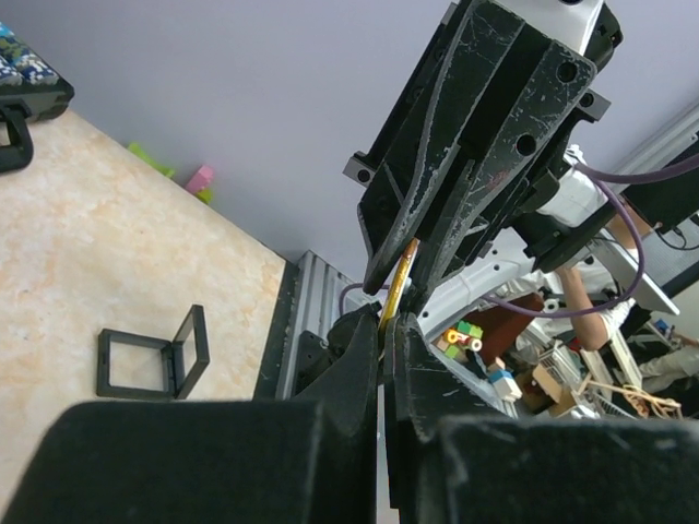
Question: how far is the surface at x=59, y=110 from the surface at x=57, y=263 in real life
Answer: It's about 9.4 in.

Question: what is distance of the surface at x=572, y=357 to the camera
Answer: I'd estimate 131.1 in.

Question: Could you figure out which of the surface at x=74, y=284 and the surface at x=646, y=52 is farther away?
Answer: Looks like the surface at x=646, y=52.

